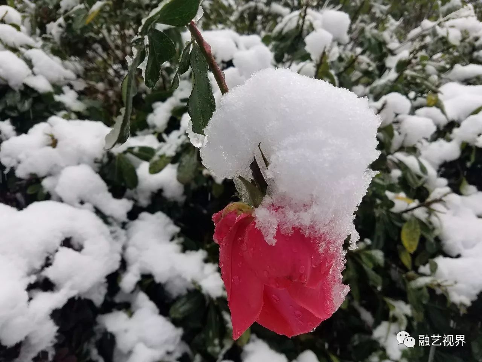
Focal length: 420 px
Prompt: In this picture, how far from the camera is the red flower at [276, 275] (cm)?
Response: about 17 cm

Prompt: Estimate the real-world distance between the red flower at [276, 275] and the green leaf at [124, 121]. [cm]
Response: about 9 cm

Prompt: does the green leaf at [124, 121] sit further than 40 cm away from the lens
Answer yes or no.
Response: no

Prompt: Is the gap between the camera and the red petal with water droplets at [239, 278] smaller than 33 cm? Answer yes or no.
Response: yes

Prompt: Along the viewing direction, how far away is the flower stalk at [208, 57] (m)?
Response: about 0.18 m

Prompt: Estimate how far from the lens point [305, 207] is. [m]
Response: about 0.18 m

